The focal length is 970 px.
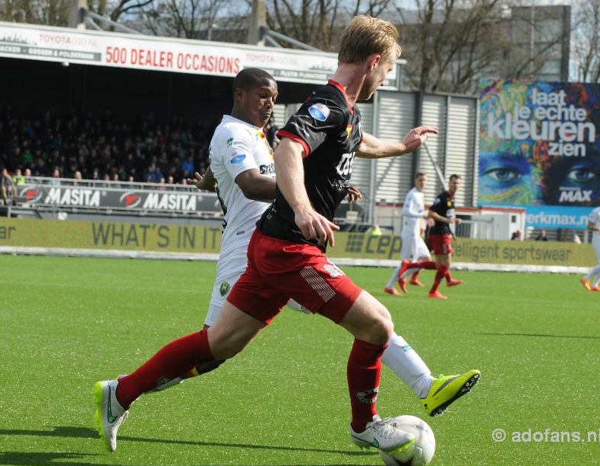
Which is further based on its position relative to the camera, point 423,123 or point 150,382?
point 423,123

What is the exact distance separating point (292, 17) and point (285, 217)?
47.1 m

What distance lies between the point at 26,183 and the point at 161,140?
415 inches

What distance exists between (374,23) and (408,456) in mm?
1965

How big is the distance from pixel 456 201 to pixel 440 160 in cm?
210

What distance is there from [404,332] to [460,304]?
4.67m

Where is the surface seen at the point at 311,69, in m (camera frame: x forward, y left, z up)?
(33.09, -0.37, 5.56)

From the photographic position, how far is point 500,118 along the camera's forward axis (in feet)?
139

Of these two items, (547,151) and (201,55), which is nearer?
(201,55)

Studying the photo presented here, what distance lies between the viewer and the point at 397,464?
453cm

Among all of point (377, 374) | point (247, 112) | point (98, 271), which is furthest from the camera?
point (98, 271)

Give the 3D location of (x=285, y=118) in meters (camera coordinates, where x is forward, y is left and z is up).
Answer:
(42.12, 0.61, 4.94)

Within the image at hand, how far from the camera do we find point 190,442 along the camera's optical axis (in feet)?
16.0

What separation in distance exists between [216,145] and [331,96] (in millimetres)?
1199

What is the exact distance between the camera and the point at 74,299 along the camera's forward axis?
12912mm

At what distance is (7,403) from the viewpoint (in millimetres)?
5628

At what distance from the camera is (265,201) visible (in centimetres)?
499

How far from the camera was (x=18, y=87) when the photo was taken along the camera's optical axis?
128 ft

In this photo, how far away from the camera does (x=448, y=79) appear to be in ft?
189

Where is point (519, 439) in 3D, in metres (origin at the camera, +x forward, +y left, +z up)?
(5.13, -1.16, -1.09)

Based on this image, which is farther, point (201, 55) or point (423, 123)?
point (423, 123)

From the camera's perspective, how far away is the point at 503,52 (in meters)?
53.1

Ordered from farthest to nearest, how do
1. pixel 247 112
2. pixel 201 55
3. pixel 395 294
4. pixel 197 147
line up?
pixel 197 147 → pixel 201 55 → pixel 395 294 → pixel 247 112
